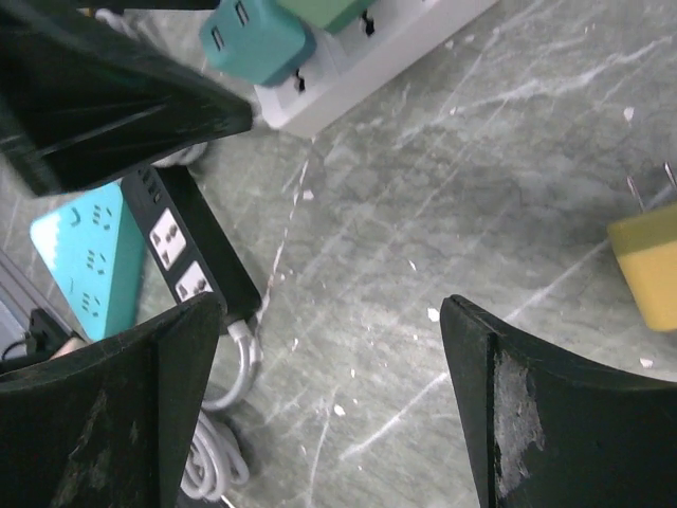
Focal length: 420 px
Question: If the gripper must move away from the teal plug at <255, 36>, should it shift left or right in this view?
[A] right [B] left
Answer: [A]

Question: Tapping the strip at <370, 58> on its right side as the camera sees it: will that move the strip at <370, 58> away from the teal plug at <255, 36>?
[A] yes [B] no
Answer: [B]

